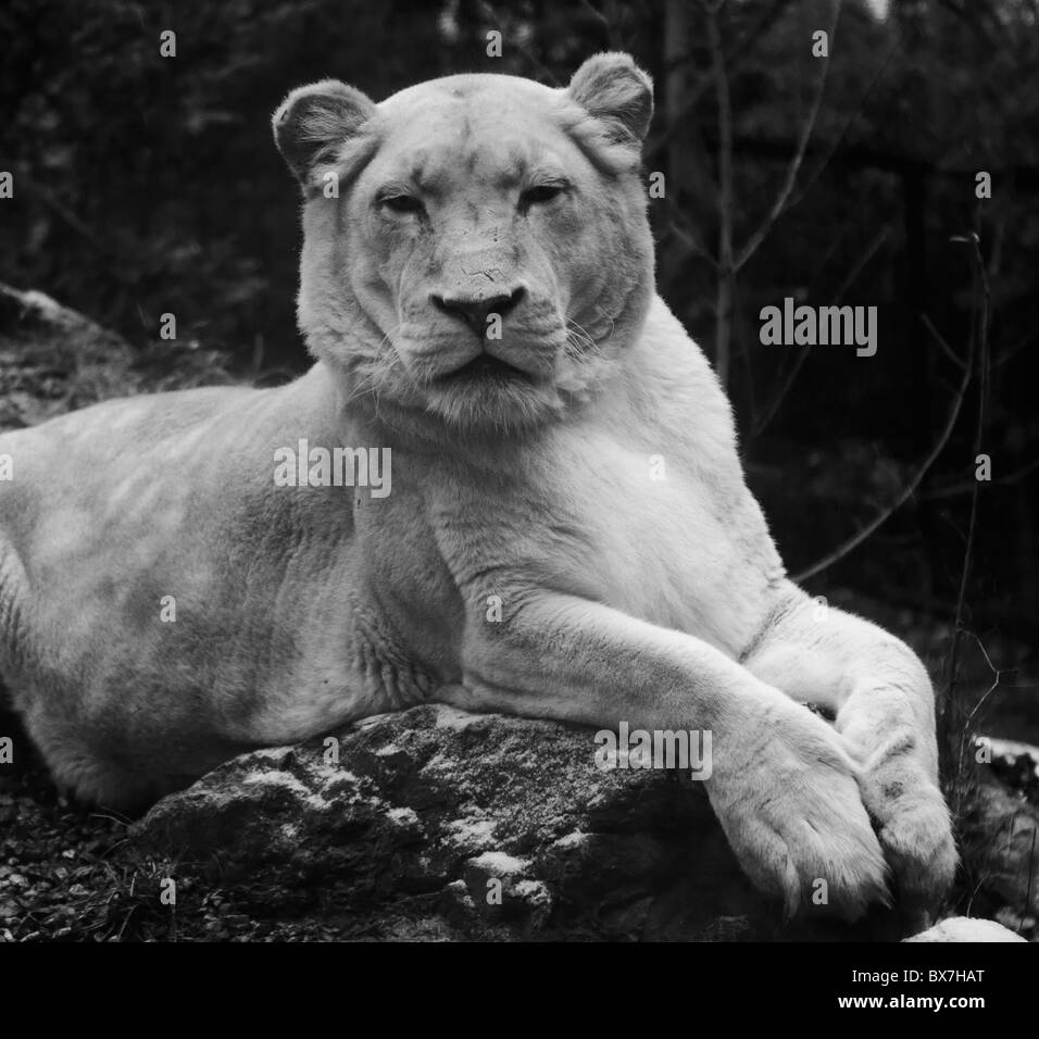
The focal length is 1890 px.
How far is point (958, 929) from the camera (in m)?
4.830
